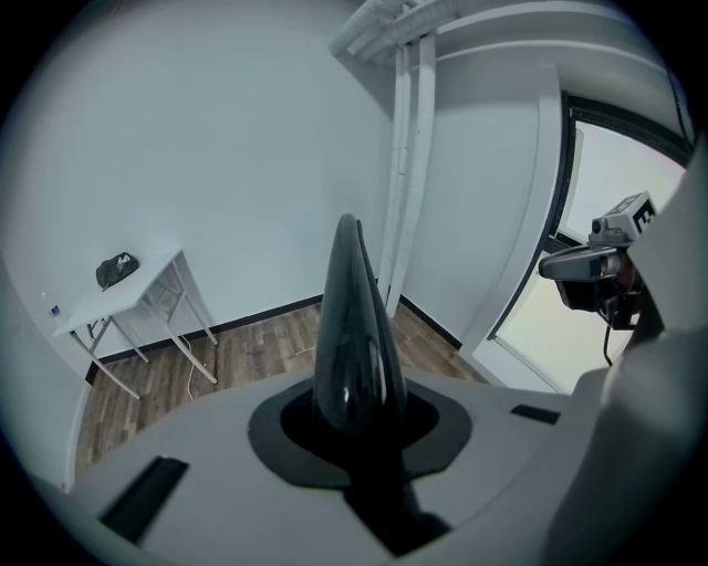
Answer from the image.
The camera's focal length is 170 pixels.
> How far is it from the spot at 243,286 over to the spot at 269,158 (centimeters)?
92.1 centimetres
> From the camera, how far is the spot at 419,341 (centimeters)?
124.8 centimetres
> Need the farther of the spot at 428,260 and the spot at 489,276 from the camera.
the spot at 428,260
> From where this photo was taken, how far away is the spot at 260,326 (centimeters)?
129.9 centimetres
